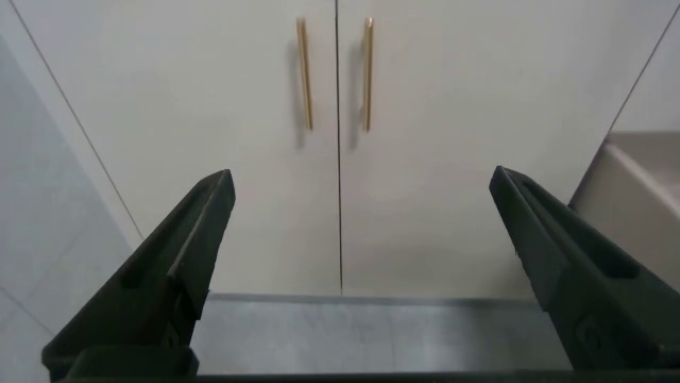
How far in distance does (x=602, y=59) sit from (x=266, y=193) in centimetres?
53.7

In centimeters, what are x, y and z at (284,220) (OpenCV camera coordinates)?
(-11.3, 5.0, 66.2)

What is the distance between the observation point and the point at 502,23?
1.414 feet

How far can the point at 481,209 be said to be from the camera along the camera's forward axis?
63.7 centimetres

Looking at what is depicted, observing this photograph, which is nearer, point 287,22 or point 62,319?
point 287,22

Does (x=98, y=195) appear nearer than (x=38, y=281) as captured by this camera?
No

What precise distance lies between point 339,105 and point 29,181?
18.49 inches

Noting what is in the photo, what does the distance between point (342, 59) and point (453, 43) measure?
14.4 cm

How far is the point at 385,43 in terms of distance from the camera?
449mm

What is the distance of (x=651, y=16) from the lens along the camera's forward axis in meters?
0.424

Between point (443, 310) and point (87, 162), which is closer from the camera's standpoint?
point (87, 162)

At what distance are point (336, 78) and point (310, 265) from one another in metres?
0.414

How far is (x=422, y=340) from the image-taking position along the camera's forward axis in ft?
2.755

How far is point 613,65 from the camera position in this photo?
18.21 inches

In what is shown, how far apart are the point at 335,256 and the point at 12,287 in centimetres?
51.4

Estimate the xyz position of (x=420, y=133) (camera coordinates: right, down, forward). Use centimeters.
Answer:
(11.8, -9.3, 53.6)

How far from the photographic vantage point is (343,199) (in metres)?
0.627

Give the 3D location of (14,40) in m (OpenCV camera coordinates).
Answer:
(-0.445, -0.206, 0.460)

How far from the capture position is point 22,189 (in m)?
0.488

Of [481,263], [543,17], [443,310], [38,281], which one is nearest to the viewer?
[543,17]

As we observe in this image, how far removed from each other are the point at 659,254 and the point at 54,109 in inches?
35.14

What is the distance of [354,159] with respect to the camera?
56.9 centimetres

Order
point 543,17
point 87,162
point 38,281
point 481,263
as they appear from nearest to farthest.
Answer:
point 543,17
point 38,281
point 87,162
point 481,263
